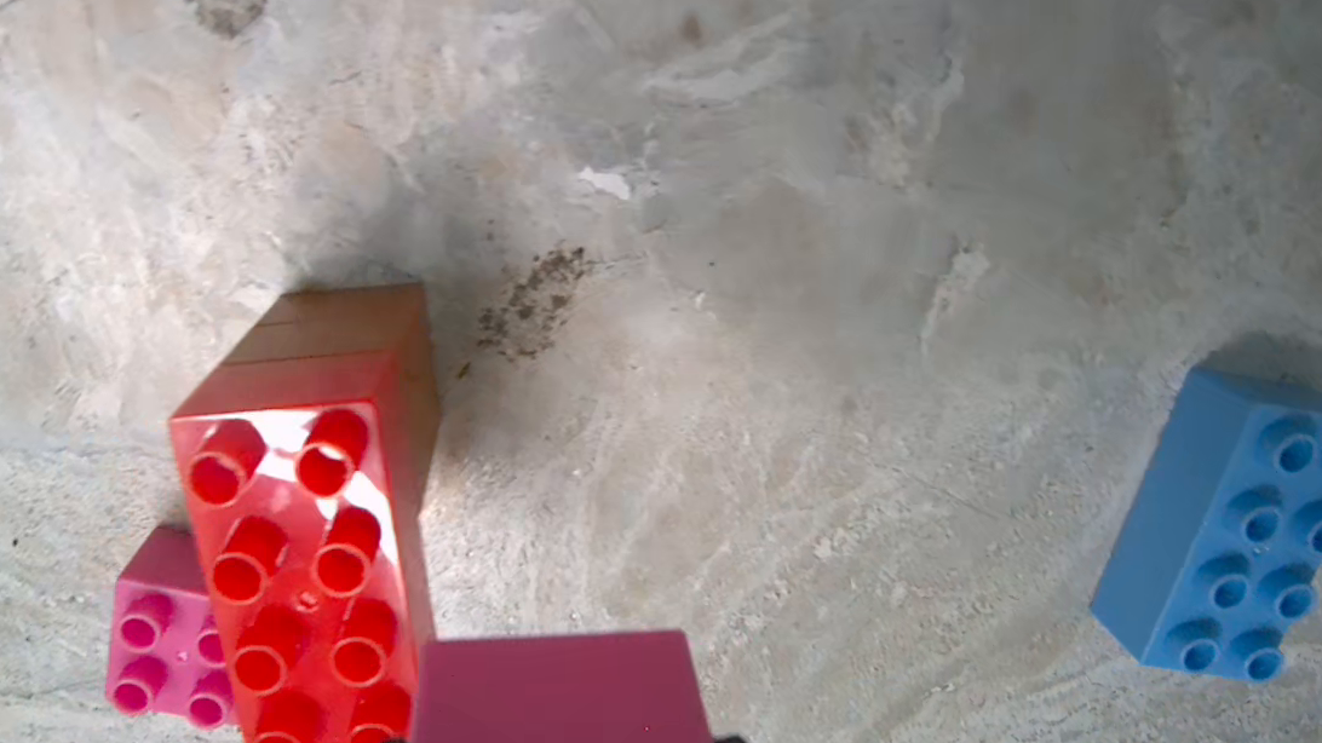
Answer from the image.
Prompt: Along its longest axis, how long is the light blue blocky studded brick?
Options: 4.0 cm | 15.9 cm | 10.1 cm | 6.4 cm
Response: 6.4 cm

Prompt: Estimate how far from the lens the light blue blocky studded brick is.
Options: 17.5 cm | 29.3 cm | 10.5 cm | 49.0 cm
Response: 17.5 cm

